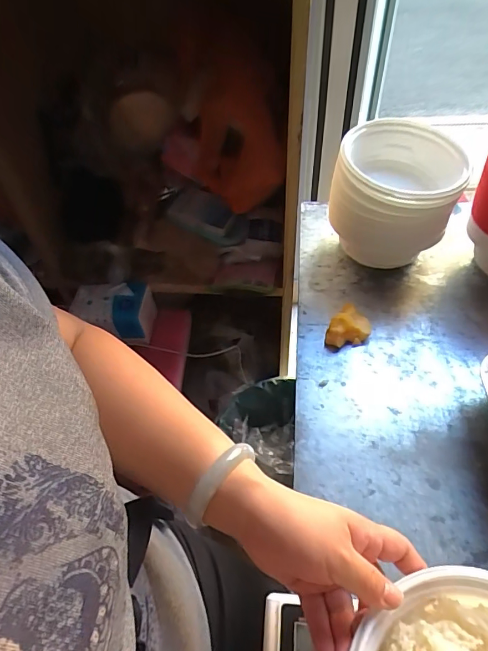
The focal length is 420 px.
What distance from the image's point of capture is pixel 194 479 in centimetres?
29.7

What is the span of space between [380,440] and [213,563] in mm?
227

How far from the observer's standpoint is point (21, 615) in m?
0.170

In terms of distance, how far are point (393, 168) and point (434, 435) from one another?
0.383 meters

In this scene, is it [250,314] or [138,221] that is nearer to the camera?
[138,221]

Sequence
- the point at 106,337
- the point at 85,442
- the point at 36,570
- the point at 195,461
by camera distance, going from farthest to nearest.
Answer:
the point at 106,337
the point at 195,461
the point at 85,442
the point at 36,570

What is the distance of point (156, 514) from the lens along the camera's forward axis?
429 millimetres

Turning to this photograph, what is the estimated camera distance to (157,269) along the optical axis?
71.4 cm

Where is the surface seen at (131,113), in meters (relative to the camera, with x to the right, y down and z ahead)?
(-0.187, -0.353, 0.704)

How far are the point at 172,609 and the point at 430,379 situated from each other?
0.363m

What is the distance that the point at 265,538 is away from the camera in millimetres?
282

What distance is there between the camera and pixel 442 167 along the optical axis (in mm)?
593

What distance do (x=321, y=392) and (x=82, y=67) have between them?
22.86 inches

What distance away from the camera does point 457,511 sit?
1.361 feet

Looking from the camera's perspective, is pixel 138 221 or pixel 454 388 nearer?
pixel 454 388

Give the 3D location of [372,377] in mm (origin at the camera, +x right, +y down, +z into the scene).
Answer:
(156, 63, 513)

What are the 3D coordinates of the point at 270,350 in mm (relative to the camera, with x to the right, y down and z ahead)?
(63, 61, 1020)

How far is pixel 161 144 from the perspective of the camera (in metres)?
0.726

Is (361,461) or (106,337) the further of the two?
(361,461)

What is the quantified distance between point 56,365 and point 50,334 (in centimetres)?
1.9

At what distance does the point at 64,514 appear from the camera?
0.195 meters

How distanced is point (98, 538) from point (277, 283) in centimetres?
52.5

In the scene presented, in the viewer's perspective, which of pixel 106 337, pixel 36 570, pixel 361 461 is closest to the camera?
pixel 36 570
